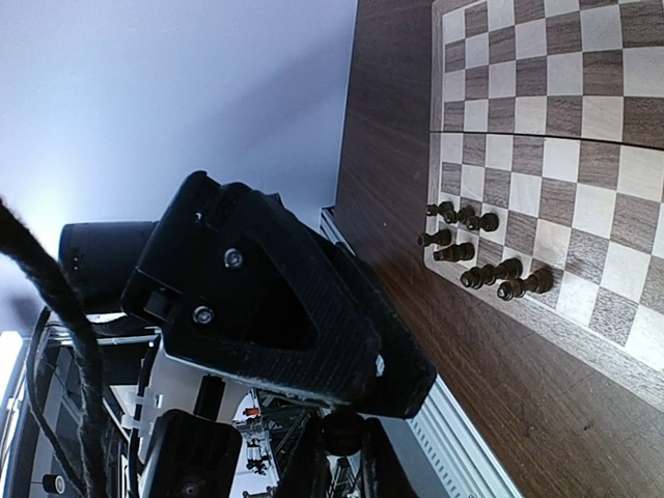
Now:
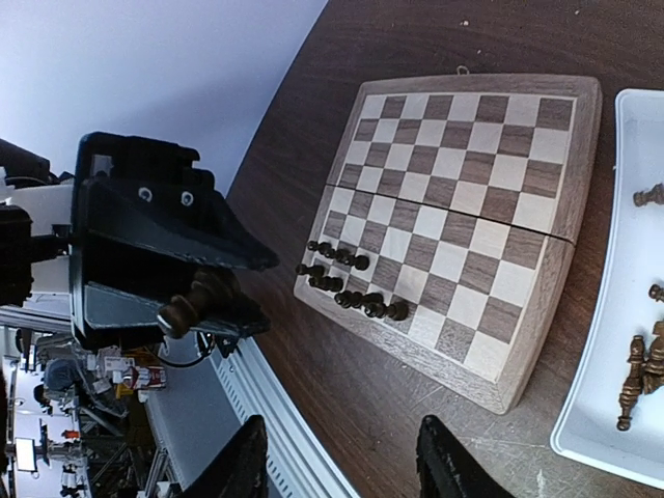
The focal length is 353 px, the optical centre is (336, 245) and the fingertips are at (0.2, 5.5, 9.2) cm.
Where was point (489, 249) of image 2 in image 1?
[644, 189]
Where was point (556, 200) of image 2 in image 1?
out of view
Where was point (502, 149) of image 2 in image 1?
[629, 41]
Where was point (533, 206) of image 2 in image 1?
out of view
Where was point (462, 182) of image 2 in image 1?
[588, 97]
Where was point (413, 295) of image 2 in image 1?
[556, 258]
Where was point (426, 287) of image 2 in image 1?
[571, 248]
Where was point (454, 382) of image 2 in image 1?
[615, 370]
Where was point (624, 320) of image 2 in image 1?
out of view
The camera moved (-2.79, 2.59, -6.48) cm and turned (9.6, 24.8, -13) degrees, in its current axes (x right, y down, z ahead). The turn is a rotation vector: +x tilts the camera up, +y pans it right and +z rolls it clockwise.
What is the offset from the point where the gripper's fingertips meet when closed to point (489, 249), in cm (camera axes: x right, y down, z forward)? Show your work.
Match in image 1: (644, 189)
Lens distortion: too large to triangulate
Depth ≈ 26.9 cm
Right of the camera ≈ 12.4 cm
Down from the camera ≈ 0.3 cm
From the fingertips = (right, down, depth) - fingertips = (12.4, 0.3, 26.9) - (0.2, 5.5, 9.2) = (12.2, -5.2, 17.7) cm
Between the fingers? no
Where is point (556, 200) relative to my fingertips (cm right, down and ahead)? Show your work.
Match in image 1: out of view, so can't triangulate
Depth ≈ 23.3 cm
Right of the camera ≈ 16.9 cm
Down from the camera ≈ -3.5 cm
From the fingertips = (right, down, depth) - fingertips = (16.9, -3.5, 23.3) - (0.2, 5.5, 9.2) = (16.7, -9.0, 14.1) cm
Between the fingers? no
